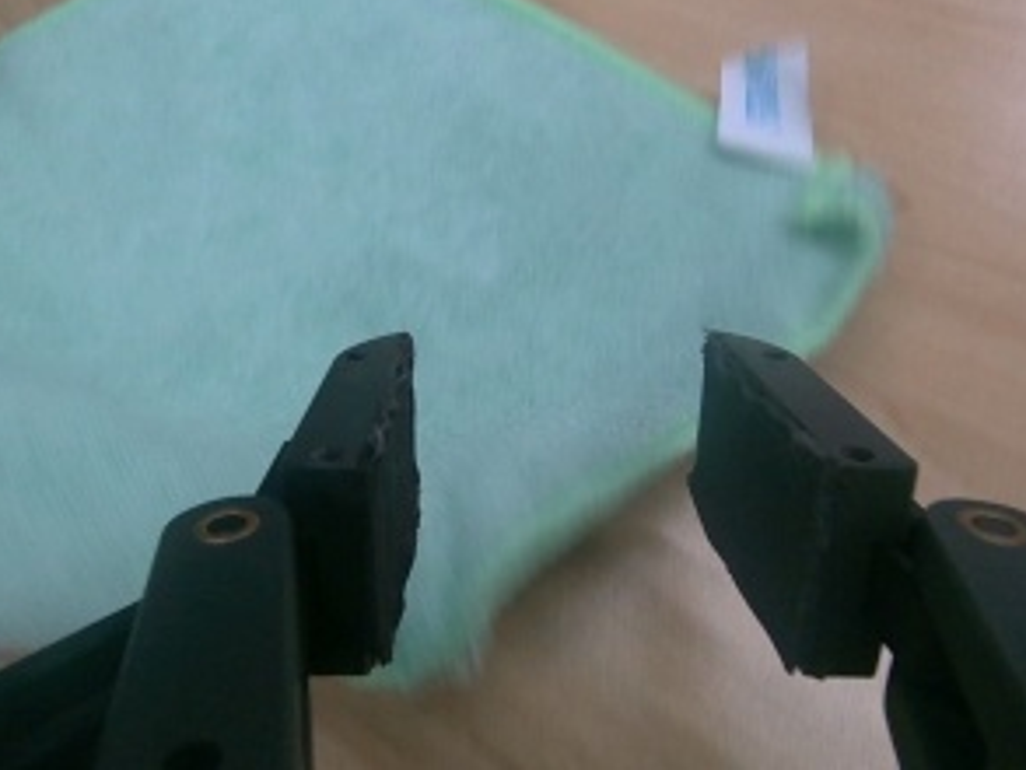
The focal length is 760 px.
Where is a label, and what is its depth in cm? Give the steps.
Position in the image: (765, 103)
Edge pixels: (719, 106), (807, 106)
Span in pixels = 807 - 719 = 88 px
True span ≈ 2.2 cm
Depth = focal length × true span / span in pixels = 760 × 2.2 / 88 = 19.0 cm
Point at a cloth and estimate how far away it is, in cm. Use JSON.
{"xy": [278, 246], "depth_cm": 19.5}
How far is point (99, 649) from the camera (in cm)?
6.2
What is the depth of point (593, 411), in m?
0.164
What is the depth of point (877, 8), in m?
0.205
